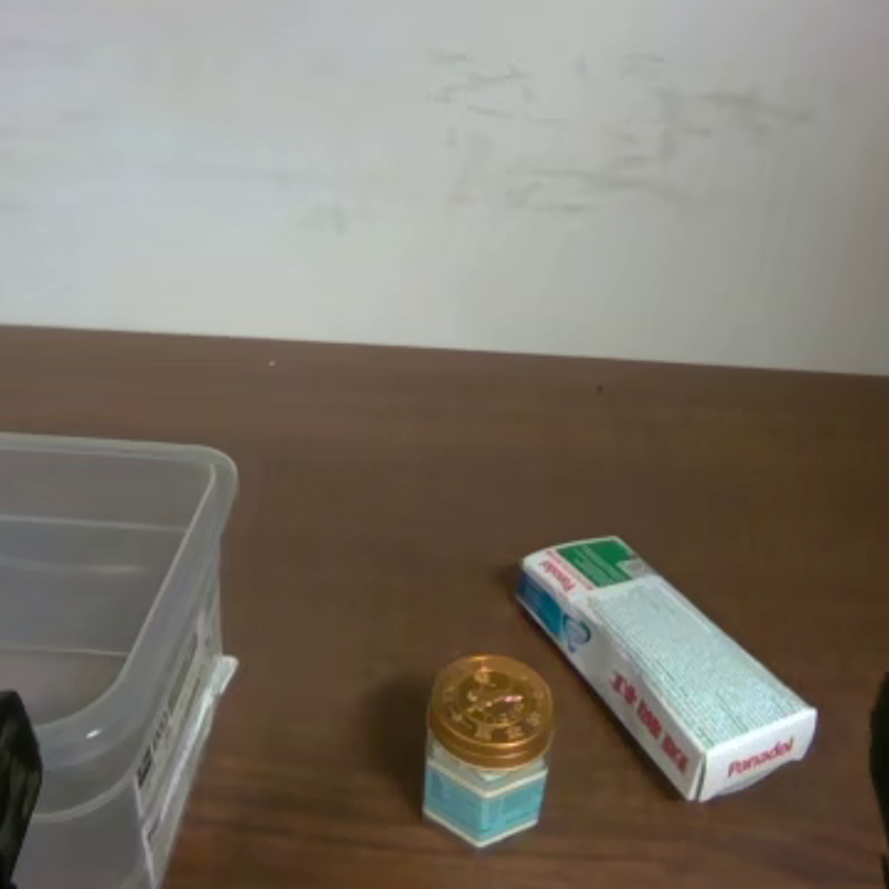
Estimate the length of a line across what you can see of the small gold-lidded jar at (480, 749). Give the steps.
Actual size ~ 3.7 cm
Edges: (429, 748), (547, 752)
Size in the image = sqrt((547 - 429)**2 + (752 - 748)**2) = 118 px
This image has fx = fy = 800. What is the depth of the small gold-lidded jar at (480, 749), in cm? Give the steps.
Depth = focal length * actual size / size in the image = 800 * 3.7 / 118 = 25.1 cm
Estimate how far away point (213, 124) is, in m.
0.55
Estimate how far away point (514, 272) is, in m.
0.59
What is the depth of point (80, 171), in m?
0.57
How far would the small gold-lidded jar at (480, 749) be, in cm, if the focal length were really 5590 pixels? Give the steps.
Depth = focal length * actual size / size in the image = 5590 * 3.7 / 118 = 175.3 cm
